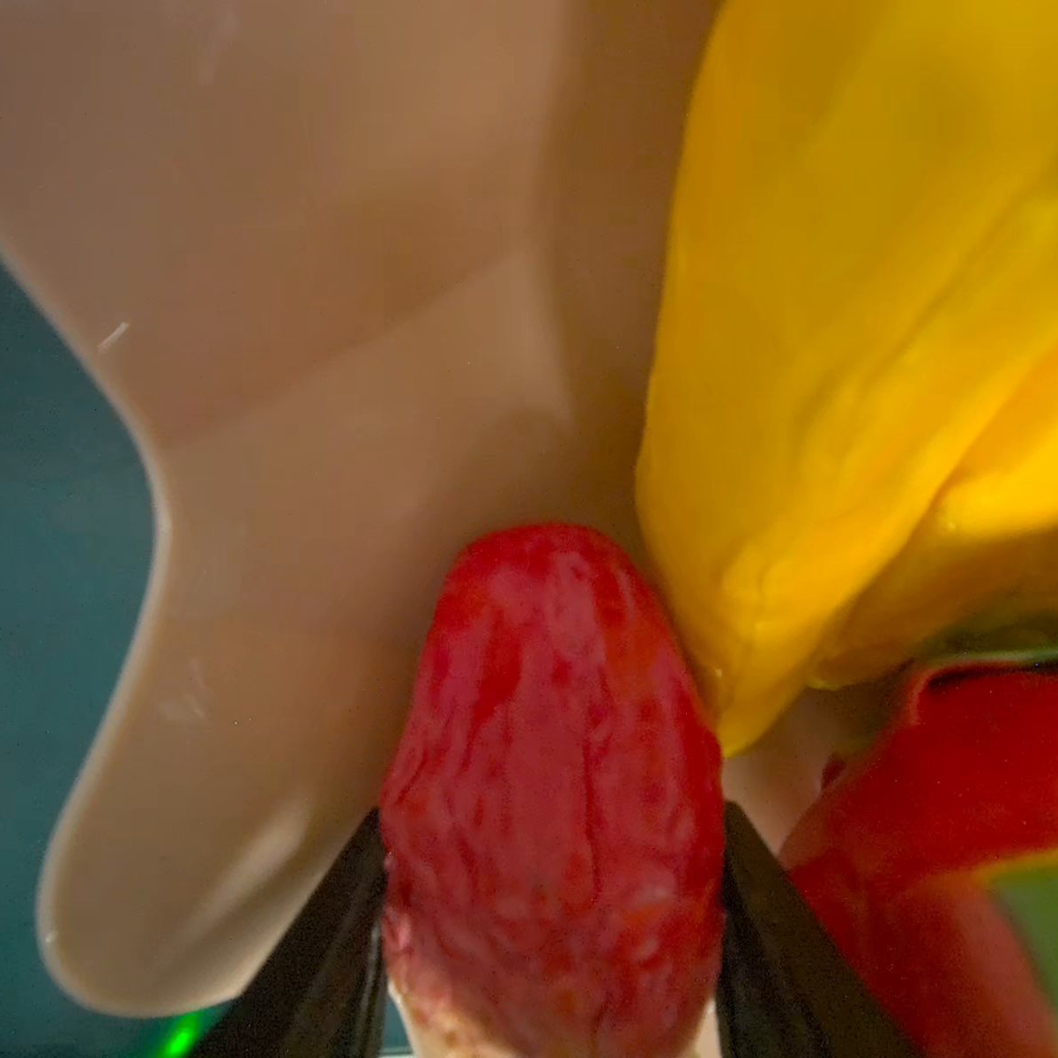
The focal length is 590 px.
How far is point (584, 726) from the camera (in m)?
0.07
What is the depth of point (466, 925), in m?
0.07
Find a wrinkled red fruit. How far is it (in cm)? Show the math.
Position in the image: (549, 795)
Opposite edges: (383, 791), (719, 791)
Apparent size = 719 − 383 = 336 px
True size ≈ 4.3 cm
Distance from the camera = focal length × true size ÷ apparent size = 590 × 4.3 ÷ 336 = 7.6 cm
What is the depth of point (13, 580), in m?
0.12
